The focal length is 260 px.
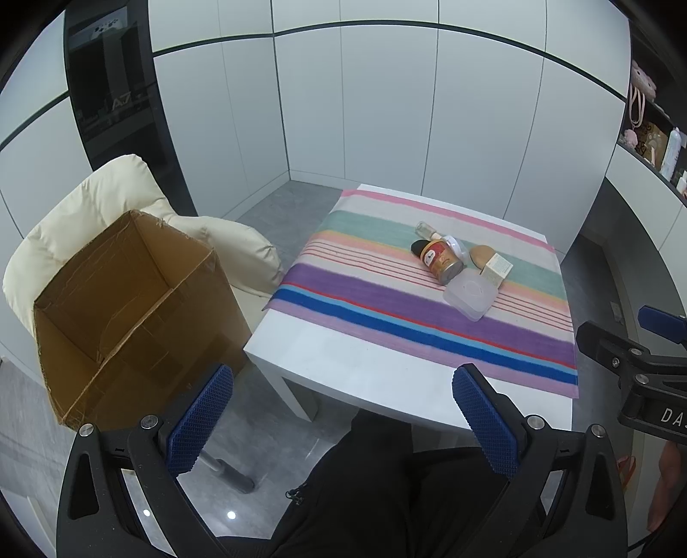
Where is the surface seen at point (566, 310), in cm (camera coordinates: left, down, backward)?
(-46.8, 4.2, -40.1)

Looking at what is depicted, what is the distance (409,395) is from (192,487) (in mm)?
764

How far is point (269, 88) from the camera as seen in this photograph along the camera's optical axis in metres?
1.143

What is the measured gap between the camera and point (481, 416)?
0.079 metres

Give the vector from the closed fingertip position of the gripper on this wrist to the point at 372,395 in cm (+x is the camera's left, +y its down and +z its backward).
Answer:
(-4.1, 10.7, -20.1)

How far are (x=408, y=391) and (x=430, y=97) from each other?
121.8 centimetres

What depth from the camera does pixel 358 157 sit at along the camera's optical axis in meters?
1.350

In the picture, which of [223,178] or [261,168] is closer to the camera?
[223,178]

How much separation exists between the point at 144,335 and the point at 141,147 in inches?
39.39

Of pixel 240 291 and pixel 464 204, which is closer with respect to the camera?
pixel 240 291

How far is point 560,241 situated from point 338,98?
1415mm

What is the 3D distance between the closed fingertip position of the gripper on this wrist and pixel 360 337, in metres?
0.264

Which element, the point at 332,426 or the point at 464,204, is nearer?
the point at 332,426

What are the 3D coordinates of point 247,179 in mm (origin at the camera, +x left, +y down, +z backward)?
(539, -632, -1347)

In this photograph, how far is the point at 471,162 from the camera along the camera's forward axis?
3.481 feet

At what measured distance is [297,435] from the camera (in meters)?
0.690

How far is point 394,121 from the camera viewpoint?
1.099 metres

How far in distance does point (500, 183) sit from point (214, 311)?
4.328ft

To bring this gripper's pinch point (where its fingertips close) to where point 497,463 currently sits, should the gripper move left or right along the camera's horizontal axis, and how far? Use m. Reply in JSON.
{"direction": "right", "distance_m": 0.051}

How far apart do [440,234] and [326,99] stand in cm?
113.0

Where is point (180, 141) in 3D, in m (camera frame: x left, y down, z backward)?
(0.711, -0.652, -0.862)

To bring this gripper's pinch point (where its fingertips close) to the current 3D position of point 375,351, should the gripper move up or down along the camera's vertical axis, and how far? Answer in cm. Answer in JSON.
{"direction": "down", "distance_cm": 5.5}

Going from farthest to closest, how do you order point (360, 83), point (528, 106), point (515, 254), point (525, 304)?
1. point (360, 83)
2. point (528, 106)
3. point (515, 254)
4. point (525, 304)

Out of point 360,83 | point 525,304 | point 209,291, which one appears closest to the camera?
point 209,291

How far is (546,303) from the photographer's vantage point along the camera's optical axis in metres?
0.414

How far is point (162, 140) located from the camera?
78.0 cm

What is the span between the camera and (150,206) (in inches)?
19.85
